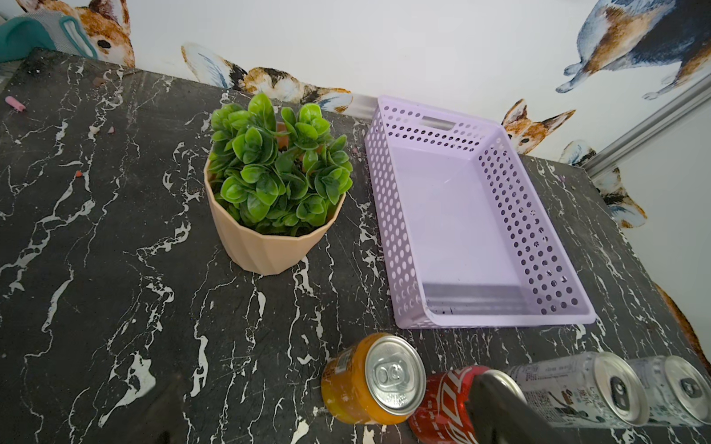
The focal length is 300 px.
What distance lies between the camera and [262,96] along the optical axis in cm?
26.0

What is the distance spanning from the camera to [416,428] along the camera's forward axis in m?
0.32

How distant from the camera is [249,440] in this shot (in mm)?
276

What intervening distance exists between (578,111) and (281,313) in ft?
2.29

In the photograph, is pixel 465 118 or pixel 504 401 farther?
pixel 465 118

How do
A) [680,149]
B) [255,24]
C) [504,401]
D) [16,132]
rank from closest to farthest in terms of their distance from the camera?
[504,401] < [16,132] < [255,24] < [680,149]

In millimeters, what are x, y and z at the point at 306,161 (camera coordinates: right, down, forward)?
(-47, -53, 272)

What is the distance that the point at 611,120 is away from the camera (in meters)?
0.69

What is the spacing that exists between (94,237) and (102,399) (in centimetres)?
15.9

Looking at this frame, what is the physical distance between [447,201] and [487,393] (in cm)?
46.4

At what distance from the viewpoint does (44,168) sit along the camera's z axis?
322 mm

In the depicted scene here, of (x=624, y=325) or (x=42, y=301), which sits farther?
(x=624, y=325)

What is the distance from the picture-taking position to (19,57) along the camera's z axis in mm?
376

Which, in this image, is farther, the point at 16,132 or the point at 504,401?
the point at 16,132

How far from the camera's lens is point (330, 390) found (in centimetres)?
29.2

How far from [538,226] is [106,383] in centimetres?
57.3

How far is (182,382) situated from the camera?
27.7 cm

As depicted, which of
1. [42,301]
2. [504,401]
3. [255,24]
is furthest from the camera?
[255,24]

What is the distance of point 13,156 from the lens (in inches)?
12.40

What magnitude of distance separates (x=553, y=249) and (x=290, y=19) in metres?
0.50

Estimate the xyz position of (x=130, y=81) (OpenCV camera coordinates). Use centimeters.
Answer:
(-34.1, -20.0, 42.4)

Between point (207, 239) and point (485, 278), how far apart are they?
0.41m

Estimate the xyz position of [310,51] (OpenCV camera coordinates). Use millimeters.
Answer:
(-75, -259, 481)
